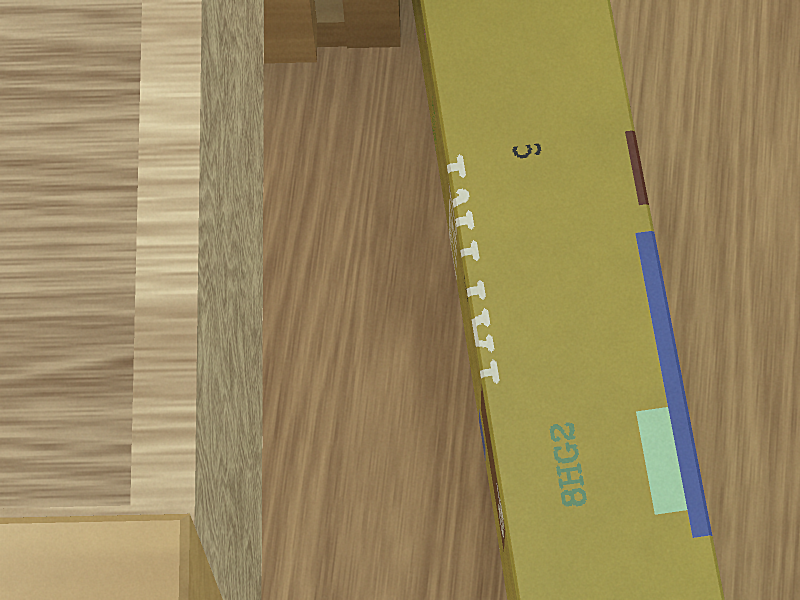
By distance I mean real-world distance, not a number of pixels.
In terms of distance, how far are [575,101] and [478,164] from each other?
2.8 cm

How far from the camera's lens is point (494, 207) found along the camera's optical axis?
1.877 ft

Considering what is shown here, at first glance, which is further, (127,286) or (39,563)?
(127,286)

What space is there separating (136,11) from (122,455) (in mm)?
84

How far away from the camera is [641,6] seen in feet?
2.073

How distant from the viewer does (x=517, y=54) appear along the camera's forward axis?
586 millimetres

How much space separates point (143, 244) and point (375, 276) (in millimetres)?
294

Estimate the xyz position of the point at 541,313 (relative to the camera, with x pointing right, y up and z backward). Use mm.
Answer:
(33, -3, -563)

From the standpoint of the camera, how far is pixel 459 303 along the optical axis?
1.983 ft

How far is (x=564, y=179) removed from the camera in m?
0.574

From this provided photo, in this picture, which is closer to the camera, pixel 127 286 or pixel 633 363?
pixel 127 286

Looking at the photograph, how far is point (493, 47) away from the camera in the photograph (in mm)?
587

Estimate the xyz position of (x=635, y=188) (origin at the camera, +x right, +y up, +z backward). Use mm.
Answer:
(55, 26, -573)

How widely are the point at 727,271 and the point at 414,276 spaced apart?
0.078 metres

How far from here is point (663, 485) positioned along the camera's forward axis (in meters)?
0.548

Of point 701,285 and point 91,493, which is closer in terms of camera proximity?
point 91,493

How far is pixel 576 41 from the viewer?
23.10 inches

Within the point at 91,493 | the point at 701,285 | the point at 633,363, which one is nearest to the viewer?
the point at 91,493

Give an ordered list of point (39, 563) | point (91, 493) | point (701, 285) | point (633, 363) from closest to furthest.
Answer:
point (39, 563), point (91, 493), point (633, 363), point (701, 285)

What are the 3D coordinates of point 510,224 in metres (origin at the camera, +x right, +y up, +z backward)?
(0.026, 0.018, -0.571)

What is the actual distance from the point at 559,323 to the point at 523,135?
0.157 ft

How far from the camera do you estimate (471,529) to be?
0.584 m

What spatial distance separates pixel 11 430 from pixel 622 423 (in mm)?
178
